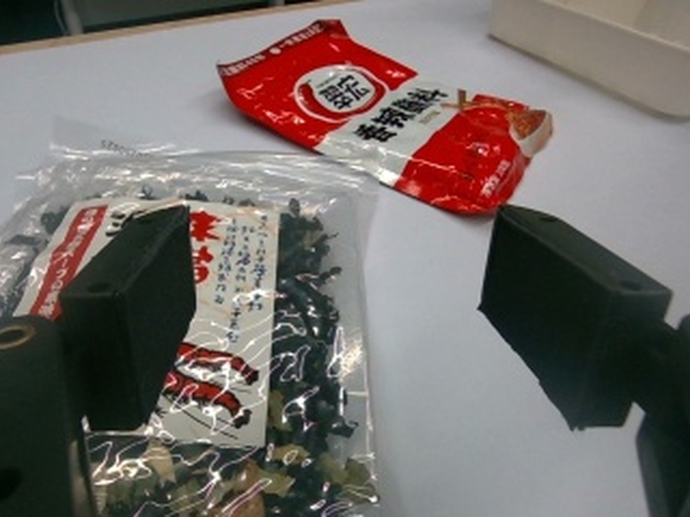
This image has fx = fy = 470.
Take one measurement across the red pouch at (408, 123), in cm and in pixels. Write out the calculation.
Physical size ~ 21.4 cm
Opposite edges: (253, 56), (522, 173)
Apparent size = sqrt((522 - 253)**2 + (173 - 56)**2) = 293 px
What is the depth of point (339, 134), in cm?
30.8
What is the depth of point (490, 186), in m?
0.268
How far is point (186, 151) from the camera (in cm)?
29.3
